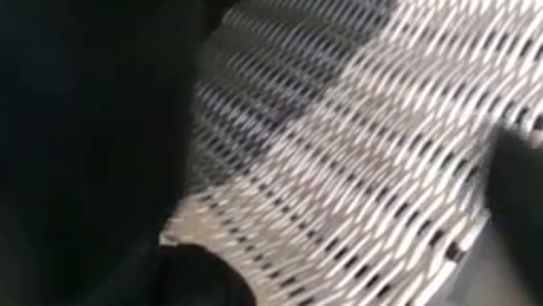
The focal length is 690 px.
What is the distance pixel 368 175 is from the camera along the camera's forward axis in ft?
1.160

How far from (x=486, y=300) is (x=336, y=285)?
698 millimetres

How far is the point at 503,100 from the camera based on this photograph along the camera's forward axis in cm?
32.5

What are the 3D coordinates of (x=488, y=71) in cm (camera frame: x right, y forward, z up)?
(10.3, 33.9, 3.9)

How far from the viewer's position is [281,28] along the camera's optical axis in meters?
0.470

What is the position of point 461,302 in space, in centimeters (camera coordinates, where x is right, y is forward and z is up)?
(26.7, 100.4, -21.3)

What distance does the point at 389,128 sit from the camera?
0.362 m

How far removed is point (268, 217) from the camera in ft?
1.216

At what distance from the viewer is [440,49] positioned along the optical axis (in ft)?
1.213

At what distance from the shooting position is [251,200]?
15.20 inches

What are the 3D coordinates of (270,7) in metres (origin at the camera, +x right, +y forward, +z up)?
(-0.003, 0.490, 0.104)

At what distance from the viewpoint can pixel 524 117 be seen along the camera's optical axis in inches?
12.32

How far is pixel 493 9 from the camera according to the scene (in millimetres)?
354

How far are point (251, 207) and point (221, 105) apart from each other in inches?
4.01
